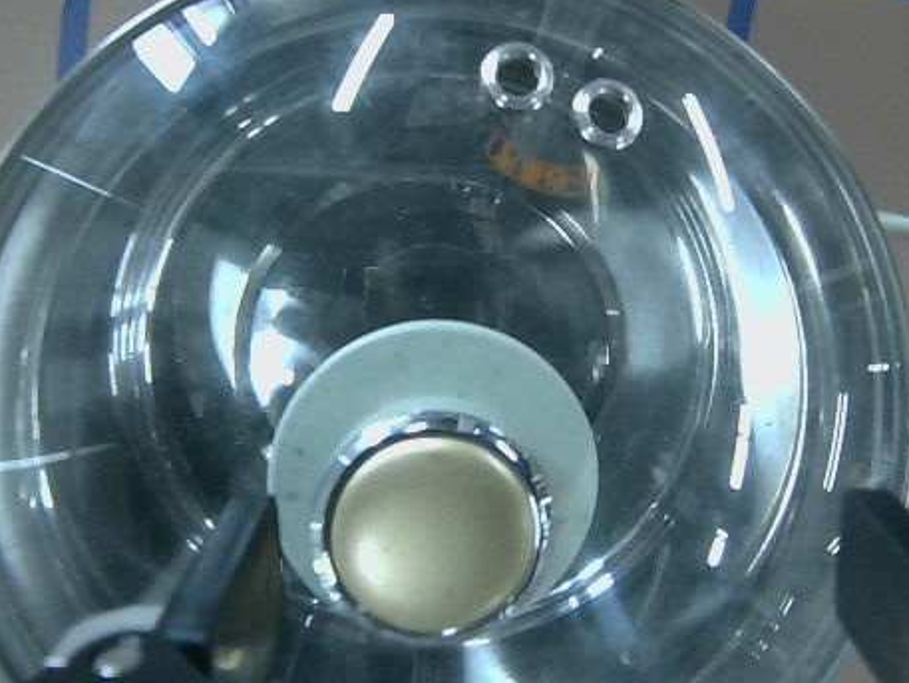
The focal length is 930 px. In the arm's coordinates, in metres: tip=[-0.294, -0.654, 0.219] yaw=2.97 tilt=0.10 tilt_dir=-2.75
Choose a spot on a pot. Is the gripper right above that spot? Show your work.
Pot: at (476, 391)
Going straight down, the gripper lands at: (548, 500)
Error right in the picture ~ -0.012 m
Error up in the picture ~ 0.016 m
Picture right, in the arm's axes = (cos(yaw), sin(yaw)) = (cos(2.97), sin(2.97)) = (-0.985, 0.171)
Picture up, in the arm's axes = (-sin(yaw), cos(yaw)) = (-0.171, -0.985)
Move = error right * picture right + error up * picture up = -0.012 * (-0.985, 0.171) + 0.016 * (-0.171, -0.985) = (0.009, -0.018) m
New position = tip + move = (-0.294, -0.654) + (0.009, -0.018) = (-0.285, -0.672) m
Length of the move = sqrt(0.009**2 + (-0.018)**2) = 0.02012 m
Lined up (within 0.02 m)? 0.02012 >= 0.02, so no
